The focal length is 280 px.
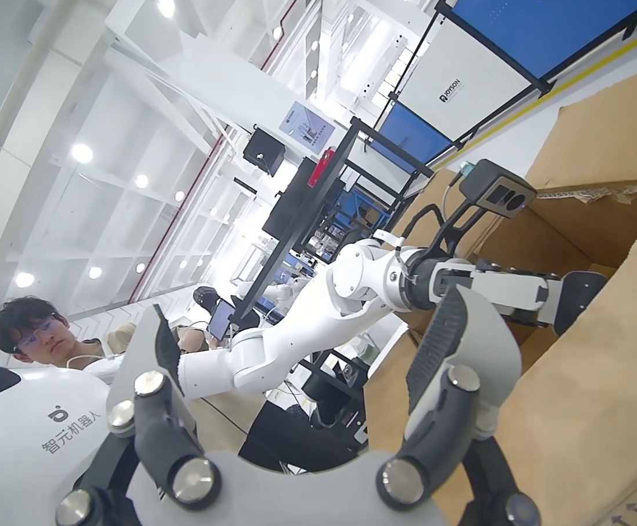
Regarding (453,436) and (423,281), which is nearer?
(453,436)

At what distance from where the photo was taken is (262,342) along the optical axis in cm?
48.8

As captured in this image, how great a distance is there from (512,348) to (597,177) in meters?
0.295

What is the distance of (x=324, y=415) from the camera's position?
152.7cm

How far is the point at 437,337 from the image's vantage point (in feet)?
0.307

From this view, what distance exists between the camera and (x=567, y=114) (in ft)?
1.135

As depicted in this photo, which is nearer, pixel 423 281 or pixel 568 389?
pixel 568 389

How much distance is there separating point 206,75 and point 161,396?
16.580 ft

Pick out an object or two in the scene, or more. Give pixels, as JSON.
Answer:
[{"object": "black bracket", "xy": [460, 220]}]

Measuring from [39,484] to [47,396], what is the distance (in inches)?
4.38

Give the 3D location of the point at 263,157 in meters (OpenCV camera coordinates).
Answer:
(-0.834, -1.486, 4.207)

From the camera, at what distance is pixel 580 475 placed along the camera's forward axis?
146 millimetres

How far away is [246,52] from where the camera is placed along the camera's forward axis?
478.0 cm

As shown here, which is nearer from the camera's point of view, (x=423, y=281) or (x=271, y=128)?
(x=423, y=281)

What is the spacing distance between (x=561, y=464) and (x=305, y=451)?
0.996 meters

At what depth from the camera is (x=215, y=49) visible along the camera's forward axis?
396.6 centimetres

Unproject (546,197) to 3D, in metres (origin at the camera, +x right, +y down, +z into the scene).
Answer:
(0.273, -0.077, 0.337)

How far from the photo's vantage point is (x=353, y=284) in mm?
397
